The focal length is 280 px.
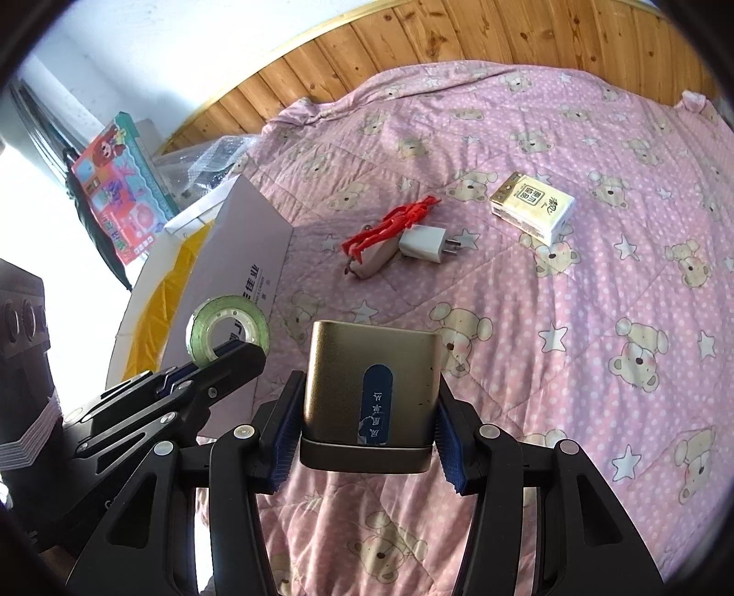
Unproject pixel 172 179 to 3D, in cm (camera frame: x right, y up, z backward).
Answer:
(-63.8, 41.4, -71.6)

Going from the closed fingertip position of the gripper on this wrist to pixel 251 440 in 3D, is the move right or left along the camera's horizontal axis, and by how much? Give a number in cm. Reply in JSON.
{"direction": "left", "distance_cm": 3.4}

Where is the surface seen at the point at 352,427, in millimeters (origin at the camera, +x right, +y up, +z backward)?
(-4, -41, -86)

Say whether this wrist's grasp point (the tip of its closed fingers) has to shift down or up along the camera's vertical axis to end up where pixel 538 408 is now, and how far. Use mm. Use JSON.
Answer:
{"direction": "down", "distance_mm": 39}

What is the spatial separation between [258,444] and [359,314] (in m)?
0.20

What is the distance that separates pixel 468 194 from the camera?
286 mm

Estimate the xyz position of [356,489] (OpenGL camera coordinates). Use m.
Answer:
(-0.006, -0.150, -0.192)

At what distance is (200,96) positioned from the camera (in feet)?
1.85

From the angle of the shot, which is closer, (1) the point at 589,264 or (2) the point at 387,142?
(1) the point at 589,264

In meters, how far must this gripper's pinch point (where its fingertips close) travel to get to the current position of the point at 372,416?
0.04

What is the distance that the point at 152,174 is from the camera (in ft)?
2.14

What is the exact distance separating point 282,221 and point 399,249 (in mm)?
189

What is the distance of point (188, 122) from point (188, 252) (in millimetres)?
610

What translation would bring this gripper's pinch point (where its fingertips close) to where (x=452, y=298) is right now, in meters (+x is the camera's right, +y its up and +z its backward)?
(0.077, 0.041, -0.112)

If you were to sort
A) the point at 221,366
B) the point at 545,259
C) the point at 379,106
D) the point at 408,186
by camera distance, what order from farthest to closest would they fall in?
1. the point at 379,106
2. the point at 408,186
3. the point at 545,259
4. the point at 221,366

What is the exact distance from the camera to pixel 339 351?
0.300ft

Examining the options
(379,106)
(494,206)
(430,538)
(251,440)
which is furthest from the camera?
(379,106)

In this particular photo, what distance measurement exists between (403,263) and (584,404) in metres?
0.21

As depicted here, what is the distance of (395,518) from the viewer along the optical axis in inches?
6.74

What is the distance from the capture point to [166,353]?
0.20 metres

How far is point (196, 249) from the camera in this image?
1.436 feet

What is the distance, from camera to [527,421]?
0.544ft

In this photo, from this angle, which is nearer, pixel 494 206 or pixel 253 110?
pixel 494 206

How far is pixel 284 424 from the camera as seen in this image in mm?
81

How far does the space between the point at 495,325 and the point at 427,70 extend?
1.631 ft

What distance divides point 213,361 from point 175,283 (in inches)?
15.38

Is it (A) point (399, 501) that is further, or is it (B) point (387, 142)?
(B) point (387, 142)
